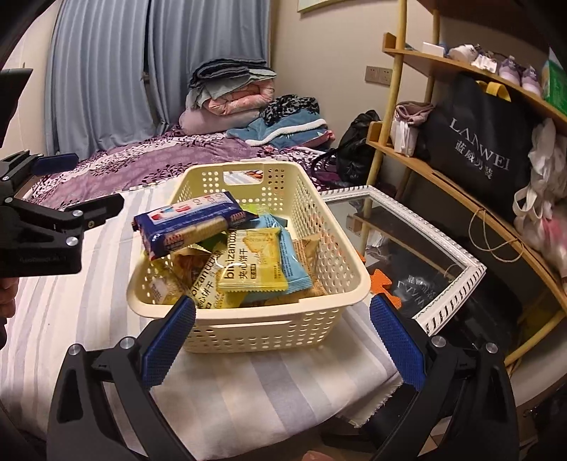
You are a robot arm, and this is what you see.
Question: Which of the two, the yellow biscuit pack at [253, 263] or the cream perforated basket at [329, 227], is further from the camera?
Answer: the cream perforated basket

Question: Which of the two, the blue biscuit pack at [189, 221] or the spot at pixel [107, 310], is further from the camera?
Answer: the spot at pixel [107, 310]

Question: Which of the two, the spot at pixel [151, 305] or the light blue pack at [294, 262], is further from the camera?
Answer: the light blue pack at [294, 262]

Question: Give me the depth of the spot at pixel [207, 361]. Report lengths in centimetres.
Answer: 18.8 cm

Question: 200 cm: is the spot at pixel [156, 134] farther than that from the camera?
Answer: no

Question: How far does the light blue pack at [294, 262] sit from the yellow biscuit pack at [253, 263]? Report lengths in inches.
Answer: 1.7 in

